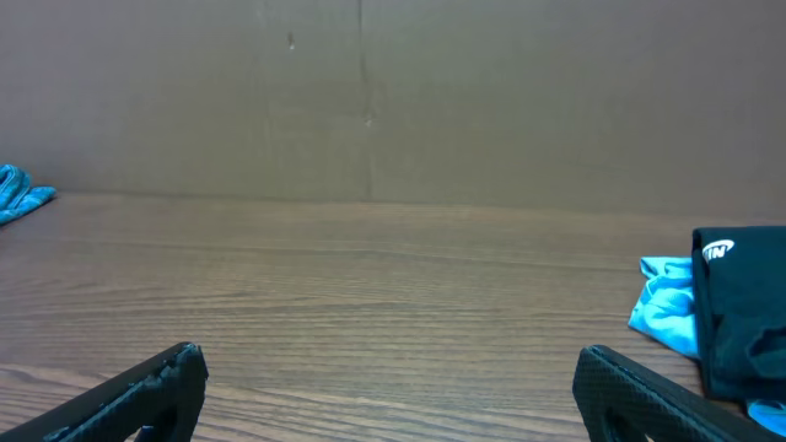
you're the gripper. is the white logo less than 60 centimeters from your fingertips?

Yep.

